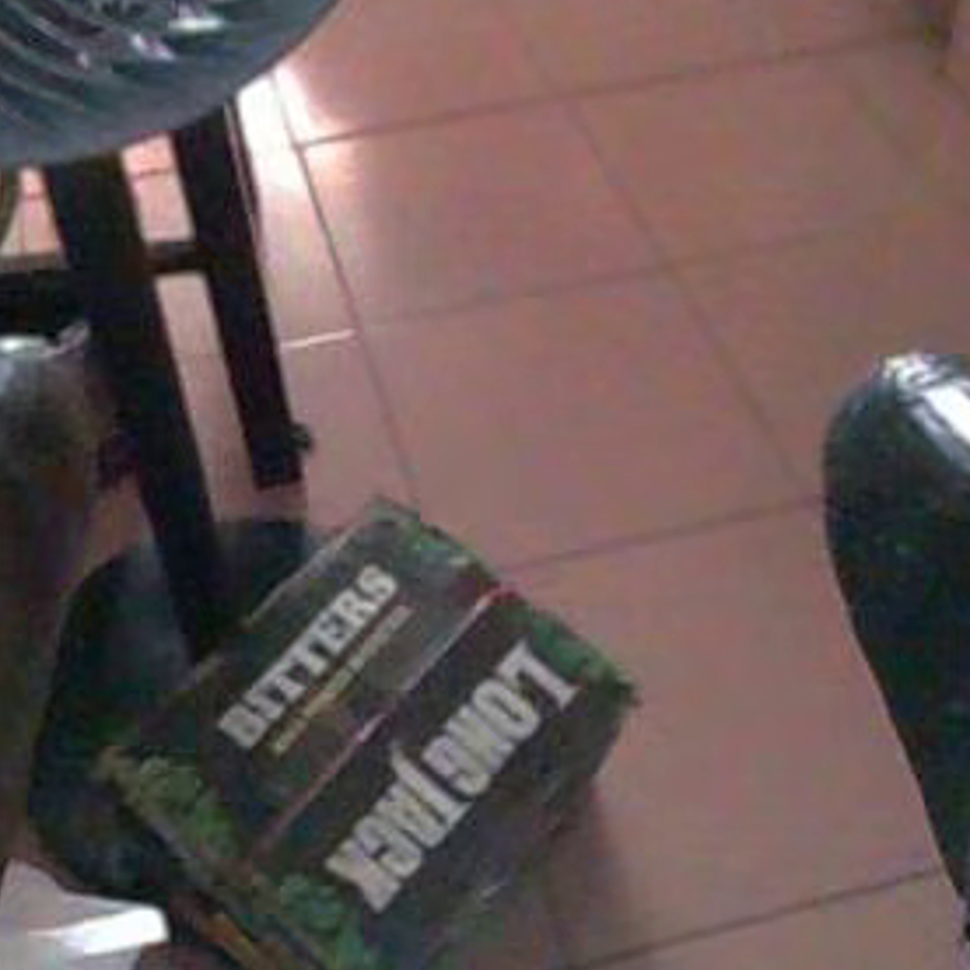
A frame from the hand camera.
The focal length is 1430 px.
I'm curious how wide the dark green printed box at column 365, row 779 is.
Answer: Approximately 23 centimetres.
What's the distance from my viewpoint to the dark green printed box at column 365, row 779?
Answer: Approximately 70 centimetres.
